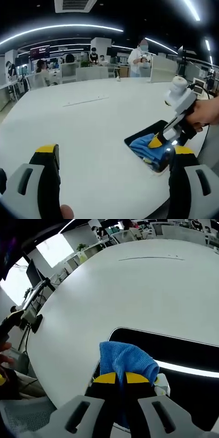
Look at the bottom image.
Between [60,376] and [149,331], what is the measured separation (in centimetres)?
21.0

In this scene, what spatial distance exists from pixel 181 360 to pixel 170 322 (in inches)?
2.68

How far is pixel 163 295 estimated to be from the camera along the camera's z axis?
17.2 cm

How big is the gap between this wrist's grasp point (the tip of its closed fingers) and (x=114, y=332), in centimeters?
7.1

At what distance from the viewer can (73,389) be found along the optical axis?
5.96 inches

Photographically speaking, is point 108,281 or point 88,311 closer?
point 88,311

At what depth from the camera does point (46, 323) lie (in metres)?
0.353

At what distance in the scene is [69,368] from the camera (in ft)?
0.590

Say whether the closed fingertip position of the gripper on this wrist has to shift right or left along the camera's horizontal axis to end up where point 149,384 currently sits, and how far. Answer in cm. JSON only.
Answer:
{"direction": "right", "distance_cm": 1.9}

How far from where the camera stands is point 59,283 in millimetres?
3648

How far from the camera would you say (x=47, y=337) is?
286mm

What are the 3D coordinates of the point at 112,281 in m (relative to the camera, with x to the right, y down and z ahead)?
(0.009, -0.150, 0.279)

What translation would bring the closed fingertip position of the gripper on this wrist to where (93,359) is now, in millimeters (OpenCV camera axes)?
(-48, -1, 42)

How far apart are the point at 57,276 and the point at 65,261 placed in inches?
31.36

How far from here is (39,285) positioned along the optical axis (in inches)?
23.12

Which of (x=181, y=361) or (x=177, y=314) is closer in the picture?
(x=181, y=361)

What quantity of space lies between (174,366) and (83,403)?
0.120 metres

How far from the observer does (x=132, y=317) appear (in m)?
0.178

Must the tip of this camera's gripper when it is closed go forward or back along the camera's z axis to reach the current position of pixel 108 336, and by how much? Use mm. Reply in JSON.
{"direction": "forward", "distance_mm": 53}

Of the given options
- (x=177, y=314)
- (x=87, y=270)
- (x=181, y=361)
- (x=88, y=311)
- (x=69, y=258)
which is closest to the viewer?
(x=181, y=361)

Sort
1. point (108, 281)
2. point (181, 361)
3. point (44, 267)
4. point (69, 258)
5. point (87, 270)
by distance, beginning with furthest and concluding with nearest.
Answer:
point (69, 258), point (44, 267), point (87, 270), point (108, 281), point (181, 361)

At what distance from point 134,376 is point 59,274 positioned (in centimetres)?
491.6

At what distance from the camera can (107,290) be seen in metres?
0.263

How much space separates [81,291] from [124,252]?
0.378 metres

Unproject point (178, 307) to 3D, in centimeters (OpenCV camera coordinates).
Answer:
(12.9, -4.0, 14.5)

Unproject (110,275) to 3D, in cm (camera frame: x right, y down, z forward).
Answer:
(0.0, -19.3, 31.1)

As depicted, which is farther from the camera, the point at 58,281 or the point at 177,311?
the point at 58,281
